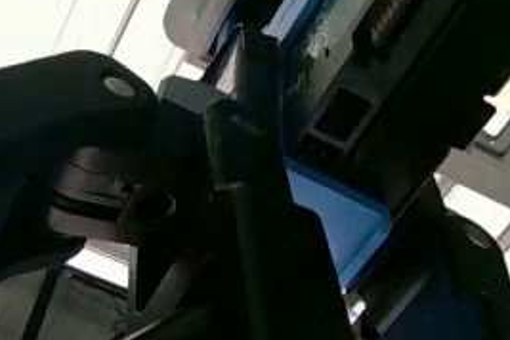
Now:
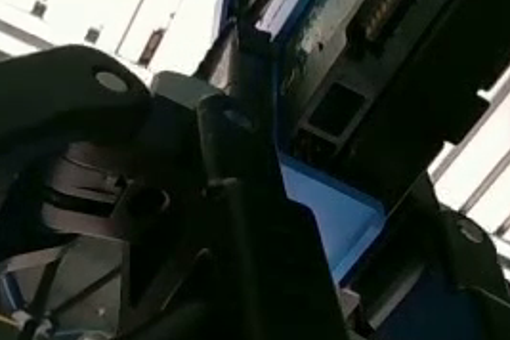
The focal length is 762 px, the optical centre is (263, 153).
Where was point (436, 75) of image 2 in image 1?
moved
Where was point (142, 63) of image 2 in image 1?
hidden
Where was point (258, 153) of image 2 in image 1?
on the gripper
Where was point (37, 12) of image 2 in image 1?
out of view
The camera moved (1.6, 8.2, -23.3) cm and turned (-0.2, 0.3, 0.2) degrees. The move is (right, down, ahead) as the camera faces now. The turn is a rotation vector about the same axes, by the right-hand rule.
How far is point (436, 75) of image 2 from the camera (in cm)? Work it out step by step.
In image 1: it moved, so can't triangulate
Depth ≈ 12.3 cm
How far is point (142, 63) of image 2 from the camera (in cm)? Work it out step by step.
In image 1: hidden, so can't triangulate
Depth ≈ 54.6 cm
